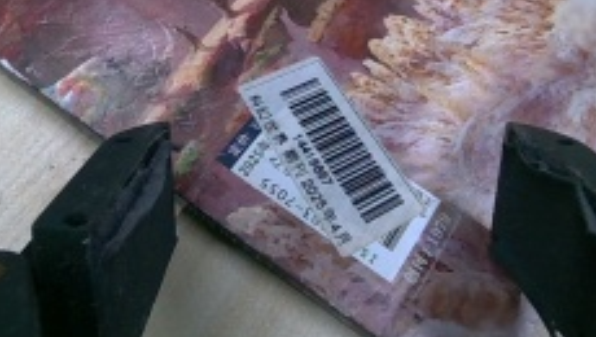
Question: how far the spot at pixel (53,154) from the barcode sticker located at (335,162)
Tell me briefly.
Answer: About 2.2 inches apart.

Question: How much distance separates the camera from the barcode sticker located at (335,162)? Answer in a sentence.
Answer: Its depth is about 4.4 inches.

Question: What's the camera depth reading for the spot at pixel (283,97)? Answer in a sentence.
Answer: The camera is 4.6 inches from the spot at pixel (283,97).

